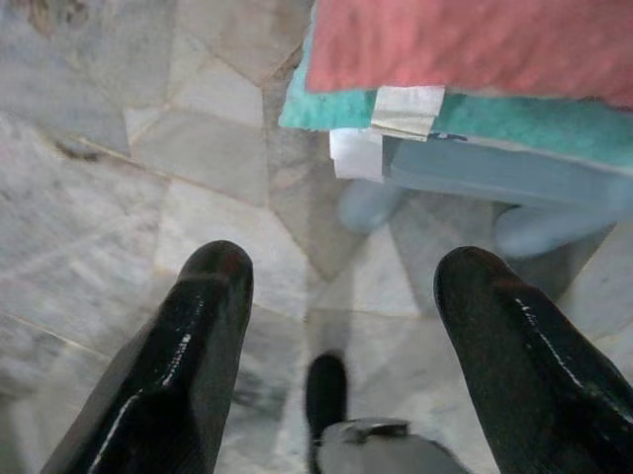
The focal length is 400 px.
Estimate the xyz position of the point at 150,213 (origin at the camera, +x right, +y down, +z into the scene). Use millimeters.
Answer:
(-302, -41, 713)

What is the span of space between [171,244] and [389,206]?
0.386 meters

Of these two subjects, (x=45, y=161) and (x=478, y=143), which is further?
(x=45, y=161)

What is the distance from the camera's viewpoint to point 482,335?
8.0 cm

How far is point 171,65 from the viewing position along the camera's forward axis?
747mm

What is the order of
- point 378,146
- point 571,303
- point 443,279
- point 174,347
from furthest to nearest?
point 571,303, point 378,146, point 443,279, point 174,347

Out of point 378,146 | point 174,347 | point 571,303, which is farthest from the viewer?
point 571,303

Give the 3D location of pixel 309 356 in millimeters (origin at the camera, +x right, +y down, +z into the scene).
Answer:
(-19, 202, 674)

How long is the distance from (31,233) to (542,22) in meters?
0.809

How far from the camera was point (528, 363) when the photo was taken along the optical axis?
6.4 cm

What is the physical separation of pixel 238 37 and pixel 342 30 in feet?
1.851

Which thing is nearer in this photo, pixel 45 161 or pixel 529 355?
pixel 529 355

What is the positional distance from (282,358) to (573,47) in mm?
579

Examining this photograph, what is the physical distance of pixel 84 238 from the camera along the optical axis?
70.9cm

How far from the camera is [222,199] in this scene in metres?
0.713

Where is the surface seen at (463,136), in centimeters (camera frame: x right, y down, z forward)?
(12.4, -8.7, 34.8)

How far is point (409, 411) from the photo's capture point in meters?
0.663

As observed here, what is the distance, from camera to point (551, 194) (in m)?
0.394

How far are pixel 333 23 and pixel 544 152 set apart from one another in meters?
0.216

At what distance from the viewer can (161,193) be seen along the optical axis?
717mm

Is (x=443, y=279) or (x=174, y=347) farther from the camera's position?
(x=443, y=279)

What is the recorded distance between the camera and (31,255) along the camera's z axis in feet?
2.314

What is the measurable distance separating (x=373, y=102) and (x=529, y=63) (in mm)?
117
